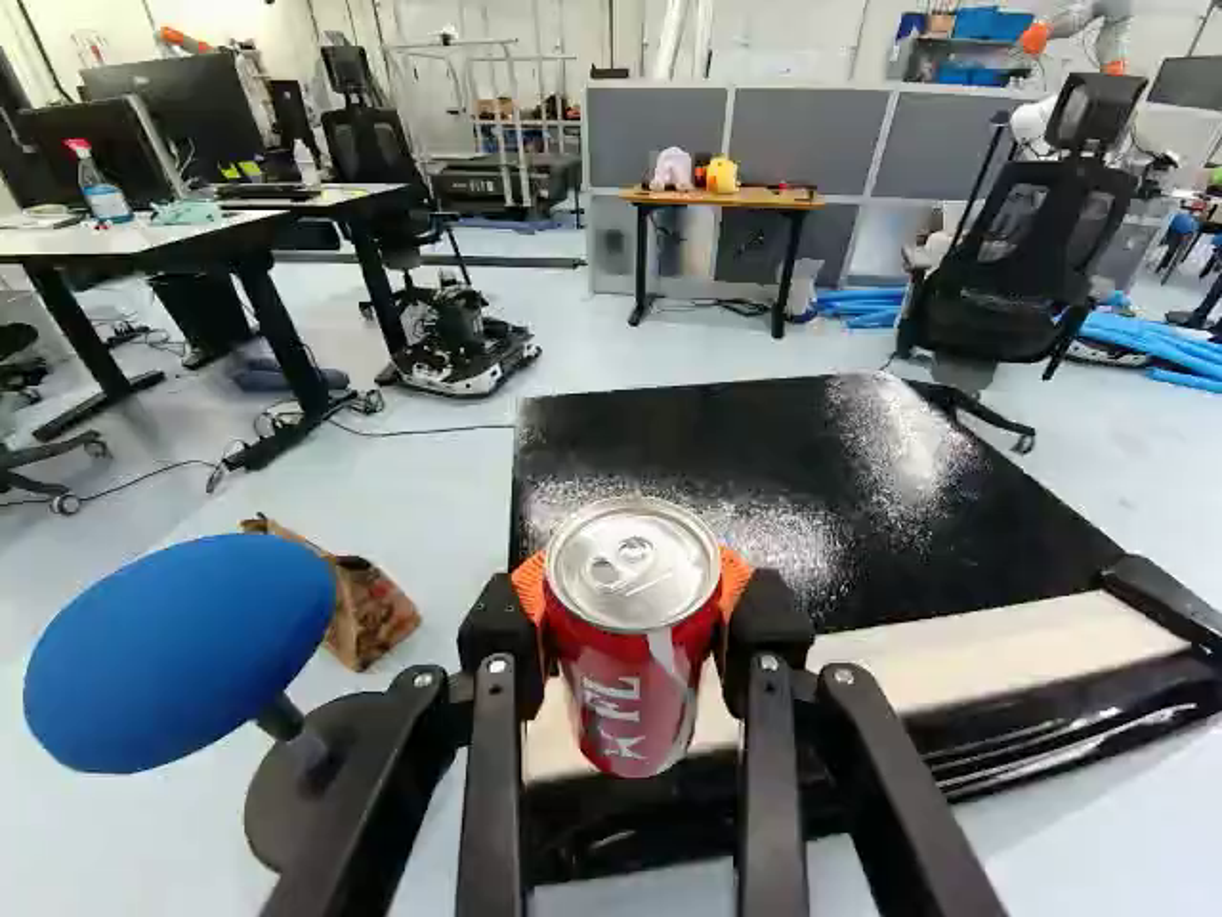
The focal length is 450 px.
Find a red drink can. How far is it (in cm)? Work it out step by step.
Pixel: (634, 562)
Edges: (550, 633), (710, 640)
Size in pixels = sqrt((710 - 550)^2 + (640 - 633)^2) = 160 px
True size: about 5.0 cm
Depth = focal length * true size / size in pixels = 450 * 5.0 / 160 = 14.1 cm
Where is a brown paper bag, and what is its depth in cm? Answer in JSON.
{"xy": [375, 616], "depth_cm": 102.8}
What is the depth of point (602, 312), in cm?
301.7
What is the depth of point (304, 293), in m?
3.28
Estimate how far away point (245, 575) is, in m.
0.55
